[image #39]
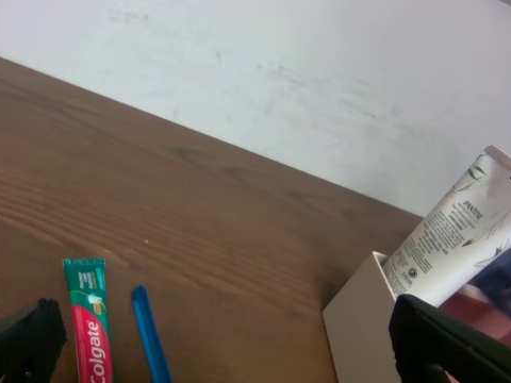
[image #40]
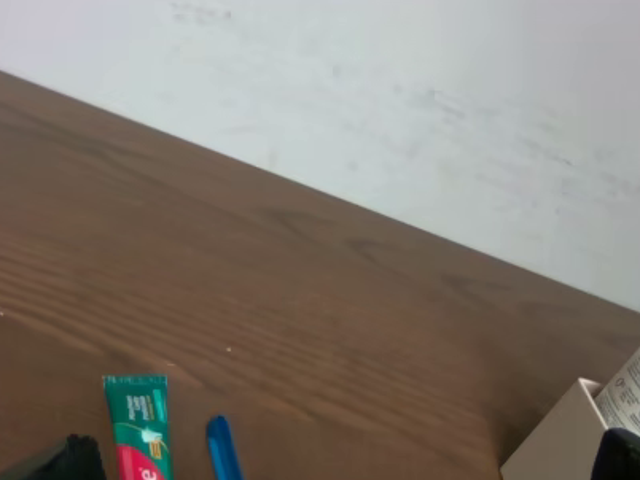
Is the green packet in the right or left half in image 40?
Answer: Left.
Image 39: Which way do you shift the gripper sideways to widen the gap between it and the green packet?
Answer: Right.
